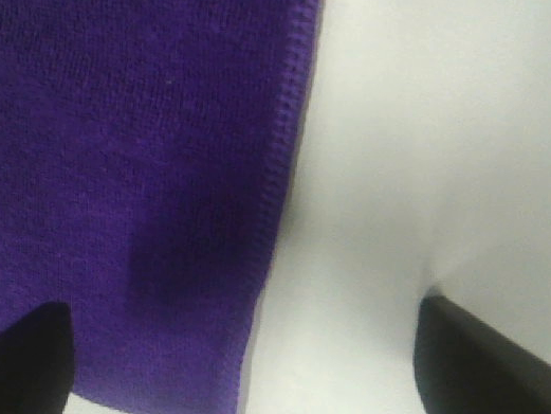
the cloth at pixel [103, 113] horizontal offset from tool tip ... 0.03 m left
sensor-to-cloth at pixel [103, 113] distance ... 0.12 m
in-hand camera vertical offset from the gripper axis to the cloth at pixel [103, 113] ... 0.05 m up
